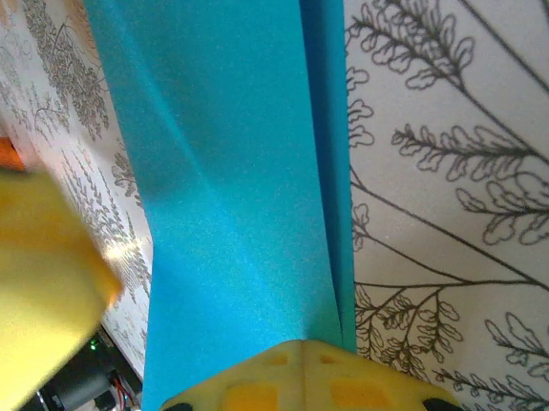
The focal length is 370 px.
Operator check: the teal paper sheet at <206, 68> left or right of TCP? For the teal paper sheet at <206, 68>, it's left.
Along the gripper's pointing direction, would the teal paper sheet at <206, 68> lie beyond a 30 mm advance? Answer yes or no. No.
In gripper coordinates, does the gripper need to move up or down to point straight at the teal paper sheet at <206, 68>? You'd move up.
